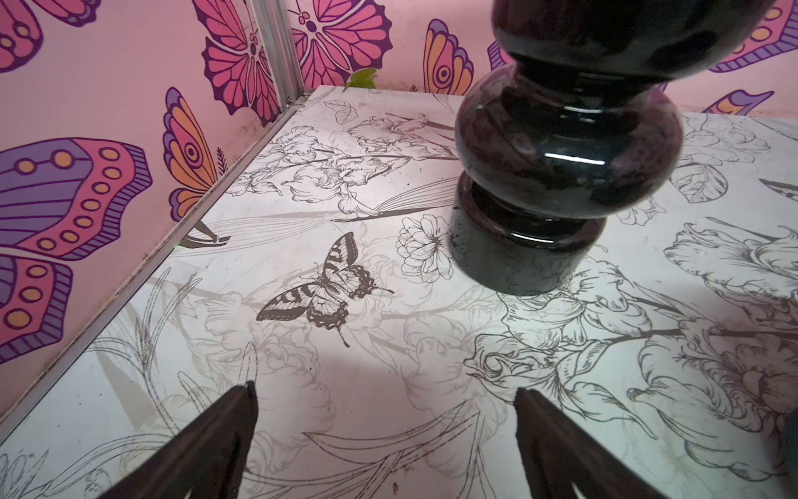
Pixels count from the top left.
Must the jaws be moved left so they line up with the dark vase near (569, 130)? no
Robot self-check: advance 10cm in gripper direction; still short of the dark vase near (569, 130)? no
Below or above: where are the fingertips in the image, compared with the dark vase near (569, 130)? below
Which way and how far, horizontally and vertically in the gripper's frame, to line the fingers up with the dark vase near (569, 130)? 7.8cm right; 7.5cm up
